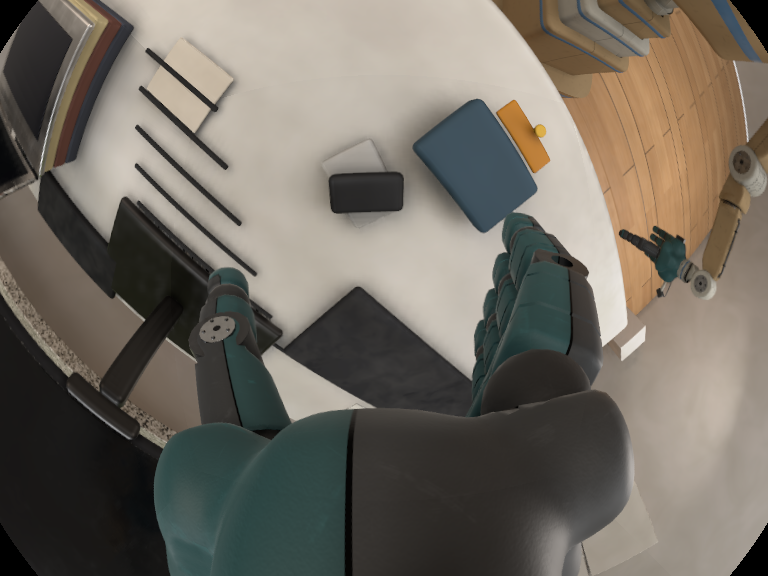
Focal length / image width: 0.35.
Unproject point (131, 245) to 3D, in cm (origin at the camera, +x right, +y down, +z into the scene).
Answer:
(-43.1, -7.2, 31.6)

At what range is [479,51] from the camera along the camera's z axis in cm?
23.3

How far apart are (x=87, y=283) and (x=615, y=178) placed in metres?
2.577

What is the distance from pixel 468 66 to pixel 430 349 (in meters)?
0.446

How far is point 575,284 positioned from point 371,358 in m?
0.425

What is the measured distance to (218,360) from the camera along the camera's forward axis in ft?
0.296

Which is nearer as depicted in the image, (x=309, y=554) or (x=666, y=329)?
(x=309, y=554)

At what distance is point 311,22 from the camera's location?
0.205m

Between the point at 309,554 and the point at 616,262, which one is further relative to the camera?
the point at 616,262

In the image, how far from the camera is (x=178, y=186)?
0.978 ft

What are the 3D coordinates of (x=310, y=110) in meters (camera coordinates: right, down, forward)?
(-0.089, -0.214, 0.271)

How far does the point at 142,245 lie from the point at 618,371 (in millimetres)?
2601

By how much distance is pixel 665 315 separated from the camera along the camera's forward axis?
1341 mm

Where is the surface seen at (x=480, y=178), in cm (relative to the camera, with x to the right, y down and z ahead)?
(11.0, -12.5, 27.9)

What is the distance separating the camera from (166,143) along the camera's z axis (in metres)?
0.260

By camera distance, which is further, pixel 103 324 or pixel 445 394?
pixel 103 324

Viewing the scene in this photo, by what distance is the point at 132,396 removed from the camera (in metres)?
0.627

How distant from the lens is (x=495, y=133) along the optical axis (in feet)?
0.820

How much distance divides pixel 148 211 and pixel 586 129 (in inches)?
62.34

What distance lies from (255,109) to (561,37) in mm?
757

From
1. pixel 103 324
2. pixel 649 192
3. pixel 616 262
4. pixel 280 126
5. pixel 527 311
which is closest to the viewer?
pixel 527 311

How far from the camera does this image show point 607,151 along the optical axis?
0.925 m

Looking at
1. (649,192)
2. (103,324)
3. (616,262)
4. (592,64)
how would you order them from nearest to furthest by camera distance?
1. (616,262)
2. (592,64)
3. (103,324)
4. (649,192)
